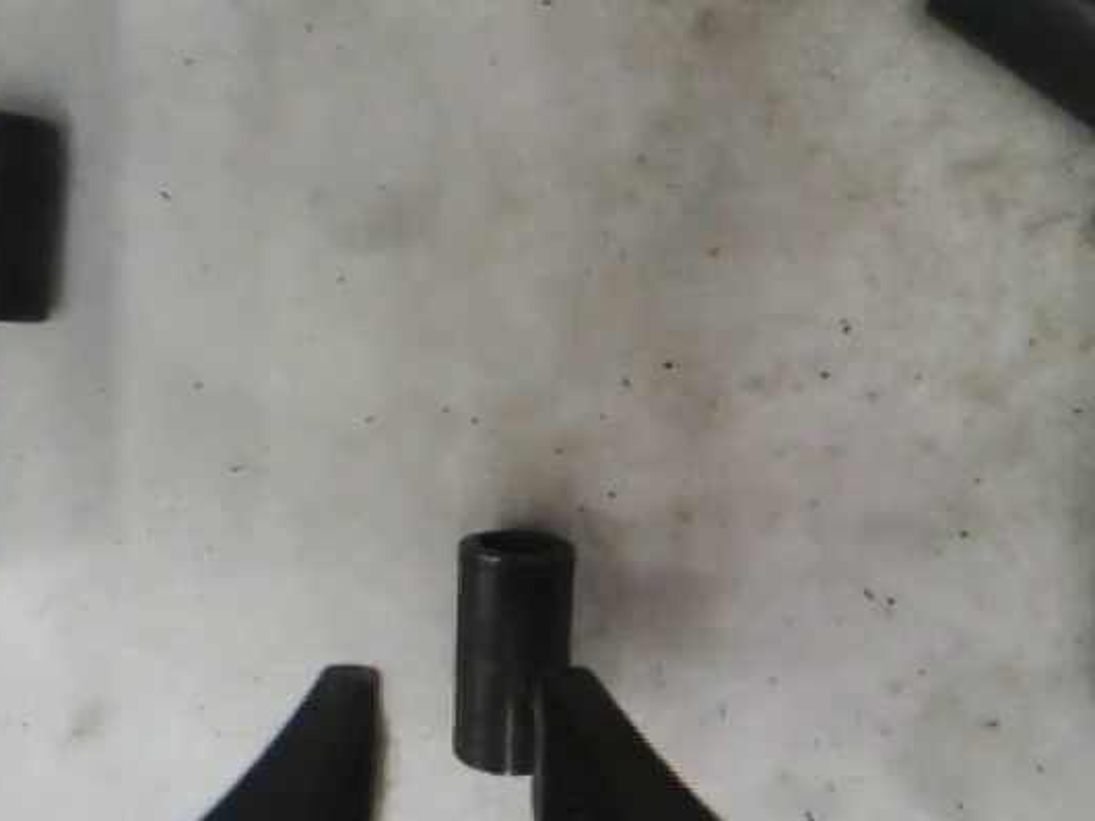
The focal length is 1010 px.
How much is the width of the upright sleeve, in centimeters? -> Around 1.7 cm across.
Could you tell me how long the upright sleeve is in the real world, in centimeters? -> I'd put the upright sleeve at 3.7 cm.
